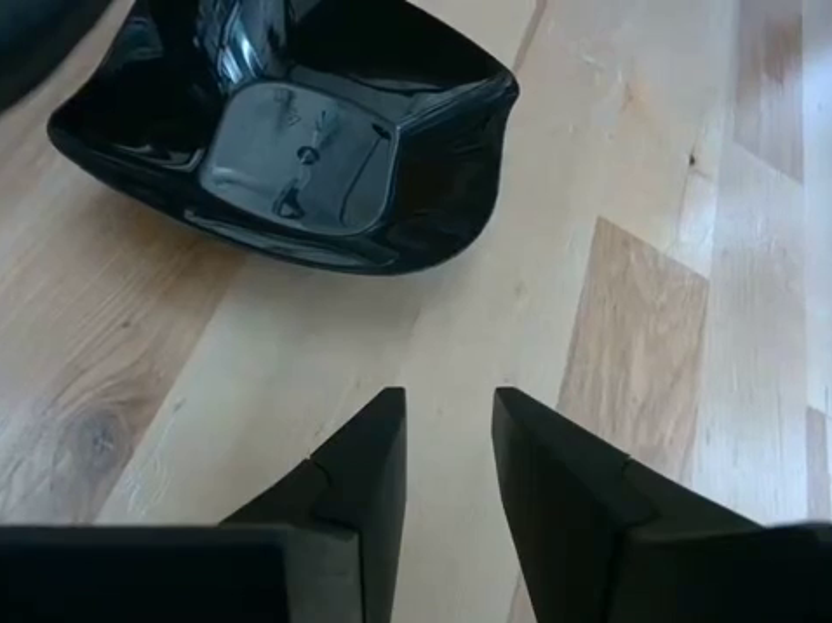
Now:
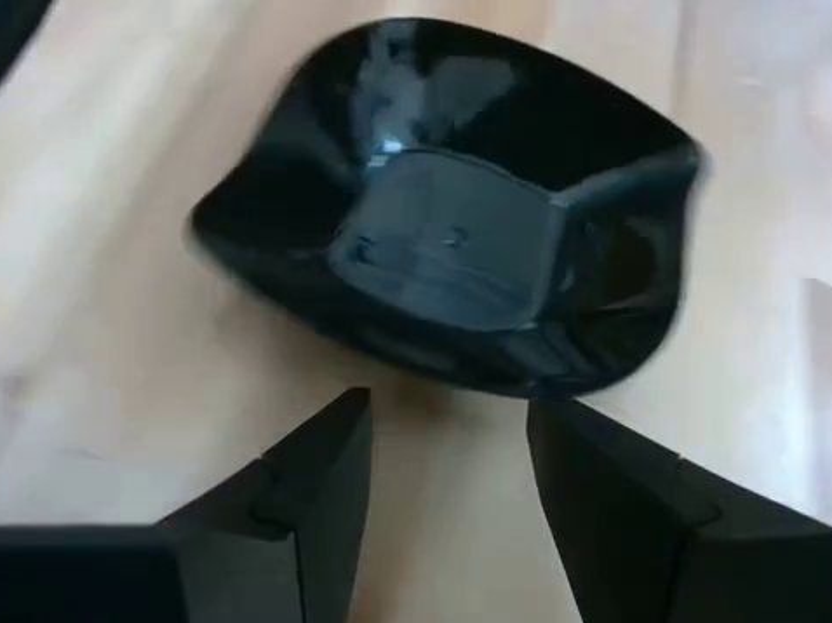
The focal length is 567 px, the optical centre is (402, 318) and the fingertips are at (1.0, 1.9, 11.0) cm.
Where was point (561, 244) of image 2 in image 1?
[396, 164]
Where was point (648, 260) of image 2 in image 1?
[468, 176]
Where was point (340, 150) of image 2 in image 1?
[193, 73]
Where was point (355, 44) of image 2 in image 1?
out of view
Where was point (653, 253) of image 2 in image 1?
[473, 171]
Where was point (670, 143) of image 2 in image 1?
[489, 73]
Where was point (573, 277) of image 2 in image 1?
[407, 191]
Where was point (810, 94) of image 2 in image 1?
[637, 76]
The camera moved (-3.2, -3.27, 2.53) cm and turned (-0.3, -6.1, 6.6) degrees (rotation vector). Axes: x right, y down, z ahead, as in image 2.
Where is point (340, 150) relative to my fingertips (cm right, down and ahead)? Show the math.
Match in image 1: (193, 73)
Lens distortion: small
With the camera's turn undone = (193, 73) rotated by (0.3, 6.1, -6.6) degrees = (233, 100)
Disparity in x = 233 - 340 = -107 px
Pixels from centre = 233 - 402 = -169 px
Depth = (focal length × move right - pixels from centre × move ahead) / disparity = (567 × (-3.2) - (-169) × 2.53) / (-107) = (-1814.4 - (-427.57)) / (-107) = -1386.83 / (-107) = 13.0 cm
Right of the camera = (x - centre x) × depth / focal length = (340 - 402) × 13.0 / 567 = -1.4 cm
Down from the camera = (y - centre y) × depth / focal length = (150 - 318) × 13.0 / 567 = -3.9 cm
Offset = (right, down, depth) - fingertips = (-1.4, -3.9, 13.0) - (1.0, 1.9, 11.0) = (-2.4, -5.8, 2.0) cm
If I closed now, would that point be between the fingertips? no
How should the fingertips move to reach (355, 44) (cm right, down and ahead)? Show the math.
Match in image 1: out of view, so can't triangulate
Depth ≈ 12.4 cm
Right of the camera = (x - centre x) × depth / focal length = (355 - 402) × 12.4 / 567 = -1.0 cm
Down from the camera = (y - centre y) × depth / focal length = (44 - 318) × 12.4 / 567 = -6.0 cm
Offset = (right, down, depth) - fingertips = (-1.0, -6.0, 12.4) - (1.0, 1.9, 11.0) = (-2.0, -7.9, 1.4) cm
If I closed now, would that point be between the fingertips? no
